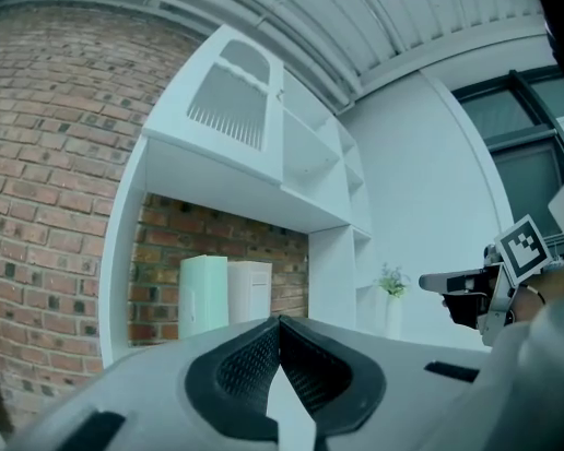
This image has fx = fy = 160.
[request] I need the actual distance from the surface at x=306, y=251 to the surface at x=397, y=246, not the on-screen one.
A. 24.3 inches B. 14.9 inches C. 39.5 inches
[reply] A
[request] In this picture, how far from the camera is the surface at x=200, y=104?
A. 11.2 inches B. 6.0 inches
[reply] A
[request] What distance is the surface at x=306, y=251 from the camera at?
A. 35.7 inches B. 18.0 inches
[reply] A
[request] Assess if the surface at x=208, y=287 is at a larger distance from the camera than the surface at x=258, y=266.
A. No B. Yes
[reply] A
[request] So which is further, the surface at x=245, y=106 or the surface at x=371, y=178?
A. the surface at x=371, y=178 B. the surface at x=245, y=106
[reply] A
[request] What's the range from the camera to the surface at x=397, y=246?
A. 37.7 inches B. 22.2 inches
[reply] A
